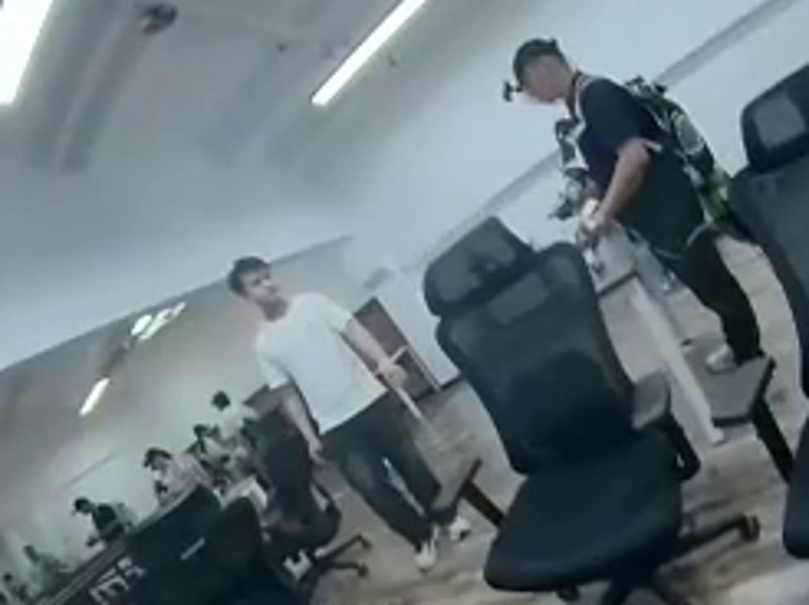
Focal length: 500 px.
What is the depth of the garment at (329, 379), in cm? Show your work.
True size ≈ 59.4 cm
Edges: (285, 312), (354, 416)
Size in the image = √((354 − 285)² + (416 − 312)²) = 125 px
Depth = focal length × true size ÷ size in the image = 500 × 59.4 ÷ 125 = 237.6 cm
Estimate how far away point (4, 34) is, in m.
1.270
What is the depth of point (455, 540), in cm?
239.5
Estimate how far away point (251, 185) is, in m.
4.340
